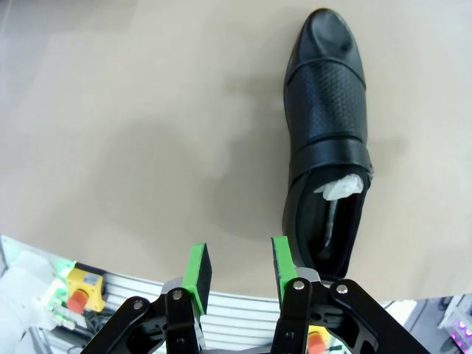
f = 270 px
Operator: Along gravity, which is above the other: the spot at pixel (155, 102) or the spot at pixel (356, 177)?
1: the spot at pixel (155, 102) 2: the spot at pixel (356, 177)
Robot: 2
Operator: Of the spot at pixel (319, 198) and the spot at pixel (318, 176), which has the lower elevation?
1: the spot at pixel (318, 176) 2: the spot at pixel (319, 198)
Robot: 2
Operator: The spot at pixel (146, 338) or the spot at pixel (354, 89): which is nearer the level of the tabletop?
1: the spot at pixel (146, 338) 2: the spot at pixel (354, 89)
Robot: 2
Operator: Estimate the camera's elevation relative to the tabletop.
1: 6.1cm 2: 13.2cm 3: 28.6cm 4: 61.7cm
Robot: 3
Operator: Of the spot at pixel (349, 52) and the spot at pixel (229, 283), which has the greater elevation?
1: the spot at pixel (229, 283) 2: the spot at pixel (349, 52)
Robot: 2
